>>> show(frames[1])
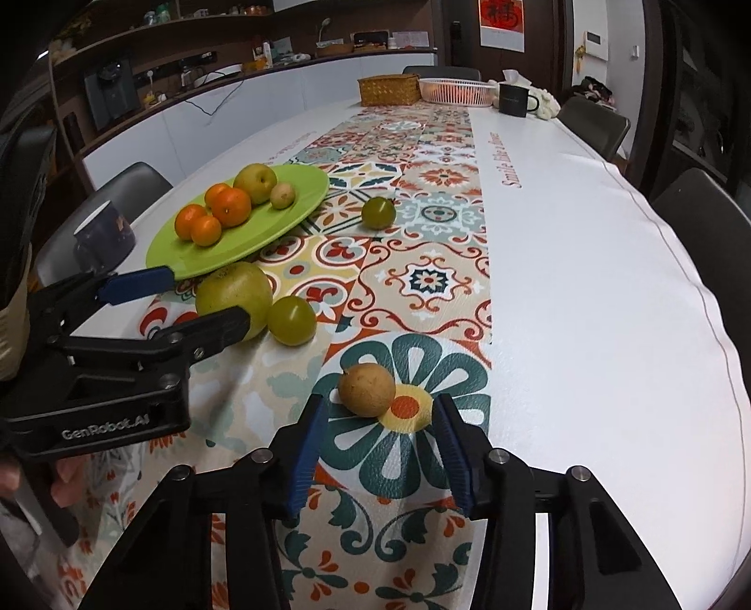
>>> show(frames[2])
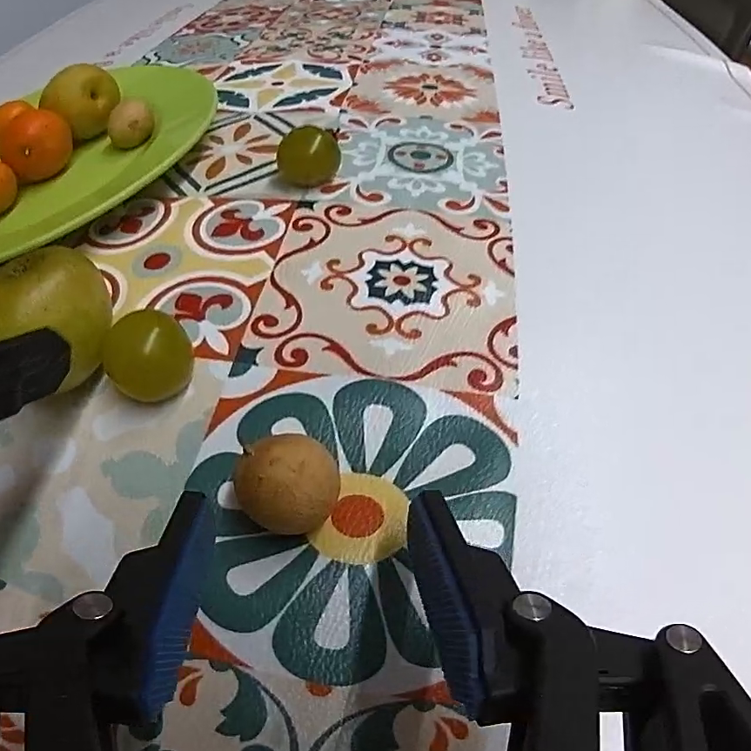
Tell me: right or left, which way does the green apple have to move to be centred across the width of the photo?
Right.
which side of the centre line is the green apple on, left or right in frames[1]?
Left.
